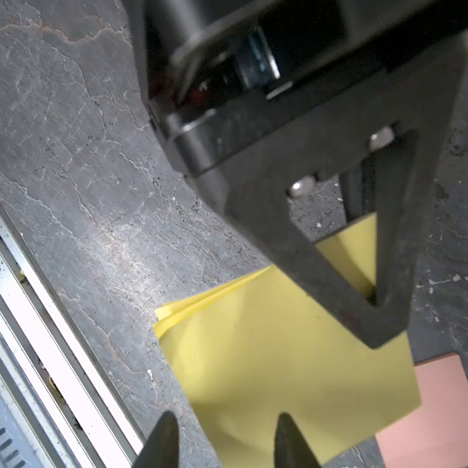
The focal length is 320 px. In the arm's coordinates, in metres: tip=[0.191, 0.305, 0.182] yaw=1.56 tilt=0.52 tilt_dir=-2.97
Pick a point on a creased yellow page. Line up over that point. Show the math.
Creased yellow page: pixel (263, 357)
Going straight down, the gripper lands at: (234, 414)
Gap right in the image ≈ 0.010 m
Gap up in the image ≈ 0.018 m
Image right, in the arm's axes = (cos(yaw), sin(yaw)) = (cos(1.56), sin(1.56)) = (0.011, 1.000)
Image up, in the arm's axes = (-sin(yaw), cos(yaw)) = (-1.000, 0.011)
Move = gap right * image right + gap up * image up = 0.010 * (0.011, 1.000) + 0.018 * (-1.000, 0.011) = (-0.018, 0.010) m
New position = tip + move = (0.191, 0.305) + (-0.018, 0.010) = (0.173, 0.315) m
Distance to move = sqrt((-0.018)^2 + 0.010^2) = 0.021 m
Lined up already (within 0.02 m)? 0.021 >= 0.02, so no
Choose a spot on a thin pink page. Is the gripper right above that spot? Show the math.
Thin pink page: pixel (435, 442)
Going straight down, the gripper lands at: (234, 414)
Gap right in the image ≈ 0.142 m
Gap up in the image ≈ -0.082 m
Image right, in the arm's axes = (cos(yaw), sin(yaw)) = (cos(1.56), sin(1.56)) = (0.011, 1.000)
Image up, in the arm's axes = (-sin(yaw), cos(yaw)) = (-1.000, 0.011)
Move = gap right * image right + gap up * image up = 0.142 * (0.011, 1.000) + (-0.082) * (-1.000, 0.011) = (0.084, 0.141) m
New position = tip + move = (0.191, 0.305) + (0.084, 0.141) = (0.275, 0.446) m
Distance to move = sqrt(0.084^2 + 0.141^2) = 0.164 m
Lined up (within 0.02 m)? 0.164 >= 0.02, so no
